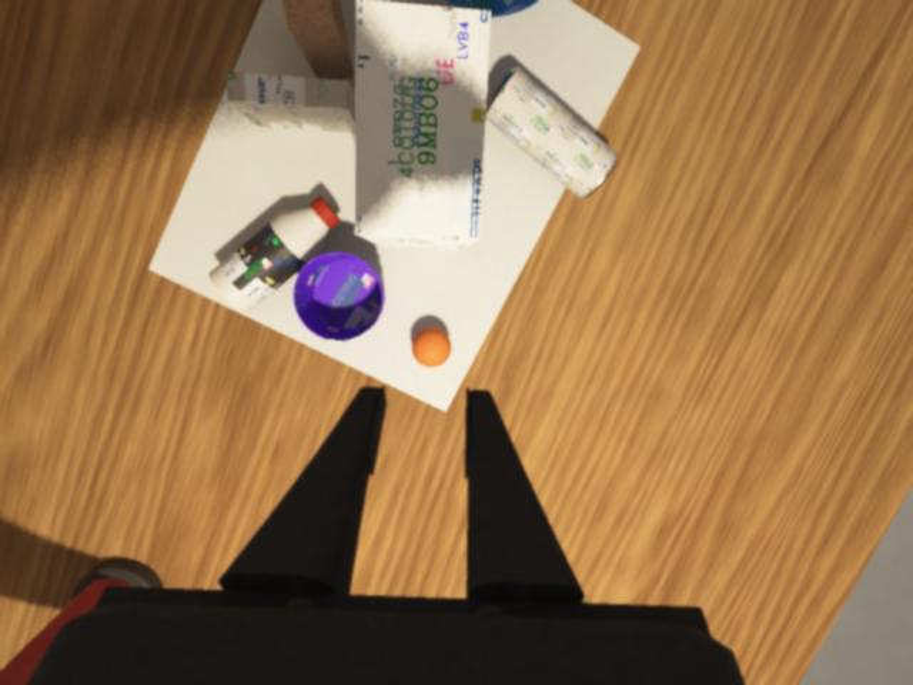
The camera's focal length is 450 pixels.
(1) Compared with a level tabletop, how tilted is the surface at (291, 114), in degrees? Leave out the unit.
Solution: 90
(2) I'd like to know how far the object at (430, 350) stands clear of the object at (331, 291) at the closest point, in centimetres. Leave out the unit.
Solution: 4.2
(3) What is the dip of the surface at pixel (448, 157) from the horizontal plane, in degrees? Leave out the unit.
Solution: 0
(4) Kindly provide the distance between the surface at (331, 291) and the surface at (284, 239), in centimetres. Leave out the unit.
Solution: 7.6
